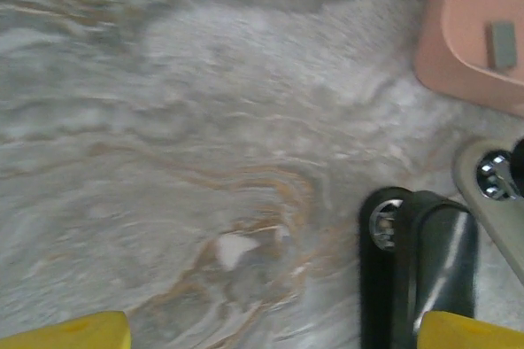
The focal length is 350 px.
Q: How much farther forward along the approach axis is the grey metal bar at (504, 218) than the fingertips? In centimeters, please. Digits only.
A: 10.4
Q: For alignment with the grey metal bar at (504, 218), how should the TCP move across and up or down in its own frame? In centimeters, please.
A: right by 13.0, down by 2.1
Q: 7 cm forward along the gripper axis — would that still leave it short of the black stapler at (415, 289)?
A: No
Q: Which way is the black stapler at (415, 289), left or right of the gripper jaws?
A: right
